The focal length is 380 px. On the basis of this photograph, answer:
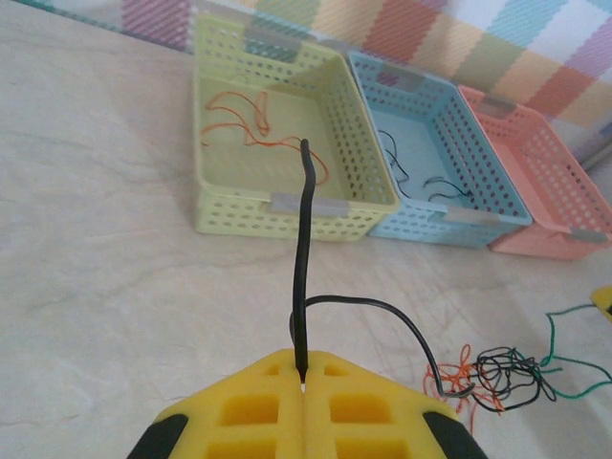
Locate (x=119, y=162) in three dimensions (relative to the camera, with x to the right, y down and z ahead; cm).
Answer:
(-19.3, -7.3, 39.7)

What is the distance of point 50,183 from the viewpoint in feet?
1.162

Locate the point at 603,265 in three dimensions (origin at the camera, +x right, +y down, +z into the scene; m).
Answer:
(0.519, 0.059, 0.635)

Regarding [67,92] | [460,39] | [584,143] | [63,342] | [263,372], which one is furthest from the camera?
[584,143]

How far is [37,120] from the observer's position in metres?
0.390

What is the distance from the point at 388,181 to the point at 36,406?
14.27 inches

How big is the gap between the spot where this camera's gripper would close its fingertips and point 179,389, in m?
0.241

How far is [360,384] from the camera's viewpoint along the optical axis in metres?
0.073

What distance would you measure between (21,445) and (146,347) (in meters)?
0.095

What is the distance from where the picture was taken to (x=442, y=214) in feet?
1.381

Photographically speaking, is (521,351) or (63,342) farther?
(521,351)

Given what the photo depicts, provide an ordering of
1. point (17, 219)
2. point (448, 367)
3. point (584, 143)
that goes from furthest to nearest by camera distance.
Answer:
1. point (584, 143)
2. point (448, 367)
3. point (17, 219)

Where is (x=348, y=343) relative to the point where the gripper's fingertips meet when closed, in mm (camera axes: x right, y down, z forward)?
(47, 77, 280)

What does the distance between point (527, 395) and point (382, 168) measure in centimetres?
30.1

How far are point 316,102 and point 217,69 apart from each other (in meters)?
0.157

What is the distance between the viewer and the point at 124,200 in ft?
1.224

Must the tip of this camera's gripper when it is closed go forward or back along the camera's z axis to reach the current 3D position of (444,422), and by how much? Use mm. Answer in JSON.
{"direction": "back", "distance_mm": 32}

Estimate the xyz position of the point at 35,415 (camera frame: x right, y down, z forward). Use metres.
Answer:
(-0.181, 0.126, 0.254)

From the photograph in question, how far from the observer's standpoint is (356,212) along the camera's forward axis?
0.388m

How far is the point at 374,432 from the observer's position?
2.29 inches

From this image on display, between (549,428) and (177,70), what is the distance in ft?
2.071

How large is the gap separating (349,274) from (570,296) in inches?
14.57

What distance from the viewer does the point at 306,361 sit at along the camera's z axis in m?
0.083

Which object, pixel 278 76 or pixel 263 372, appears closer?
pixel 263 372

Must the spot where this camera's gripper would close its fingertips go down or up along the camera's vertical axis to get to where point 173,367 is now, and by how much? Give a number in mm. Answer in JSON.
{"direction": "down", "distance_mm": 76}

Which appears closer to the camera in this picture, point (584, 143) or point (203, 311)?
point (203, 311)

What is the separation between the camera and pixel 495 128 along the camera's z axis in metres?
0.711
